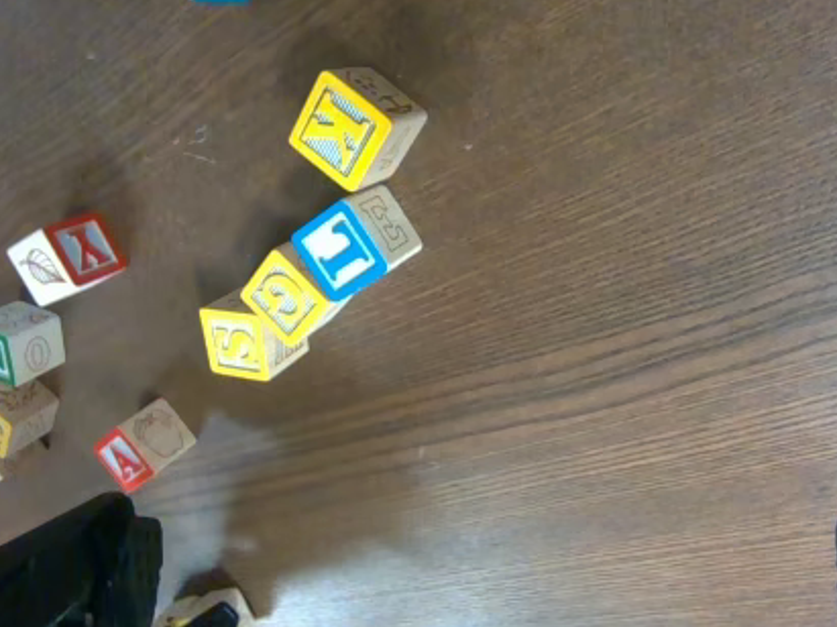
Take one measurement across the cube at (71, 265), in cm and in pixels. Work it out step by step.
Actual span: about 3.2 cm
Opposite edges: (50, 226), (84, 288)
Apparent span = sqrt((84 - 50)^2 + (288 - 226)^2) = 71 px
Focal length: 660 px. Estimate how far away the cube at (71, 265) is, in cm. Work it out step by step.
Depth = focal length * actual span / apparent span = 660 * 3.2 / 71 = 29.7 cm
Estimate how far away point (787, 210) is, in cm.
21.1
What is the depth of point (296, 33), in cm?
24.9
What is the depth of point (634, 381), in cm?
25.0
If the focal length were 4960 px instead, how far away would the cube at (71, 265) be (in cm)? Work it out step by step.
Depth = focal length * actual span / apparent span = 4960 * 3.2 / 71 = 223.5 cm
